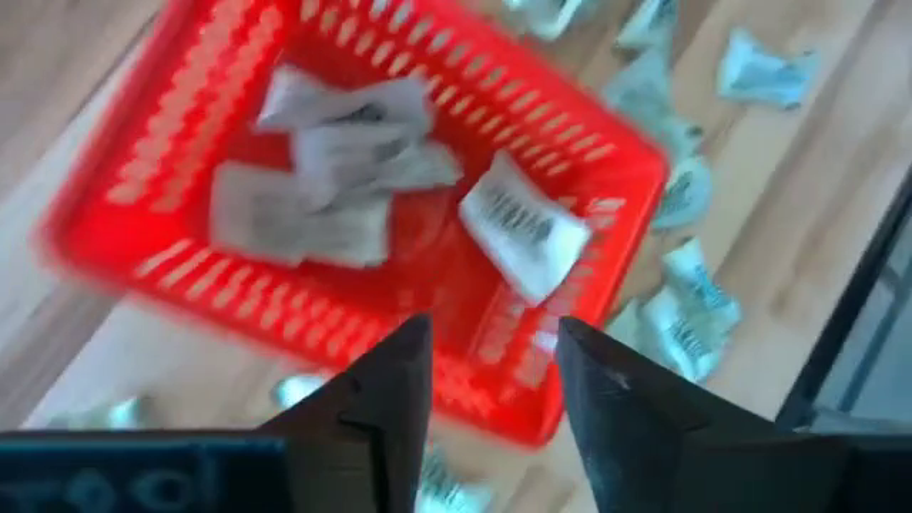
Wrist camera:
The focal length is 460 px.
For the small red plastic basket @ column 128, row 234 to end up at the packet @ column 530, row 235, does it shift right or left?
Right.

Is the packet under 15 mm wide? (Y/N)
N.

